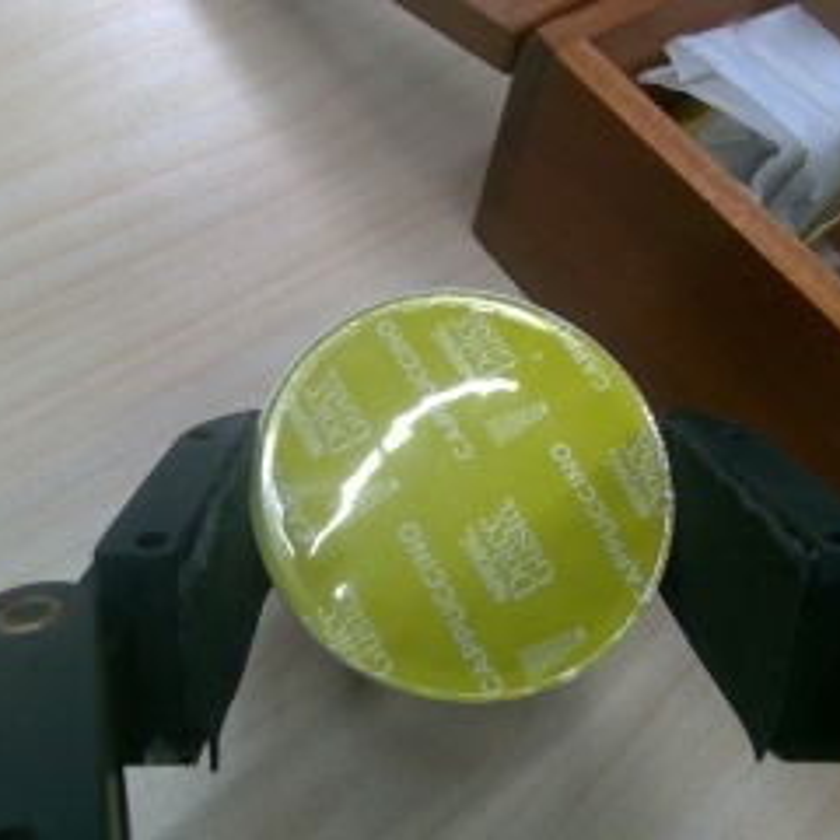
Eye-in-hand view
Teleop here, how wide is the yellow-green foil lid marked CAPPUCCINO so I can set the jaws? [m]
0.047
what is distance of the yellow-green foil lid marked CAPPUCCINO to the camera
[m]
0.085
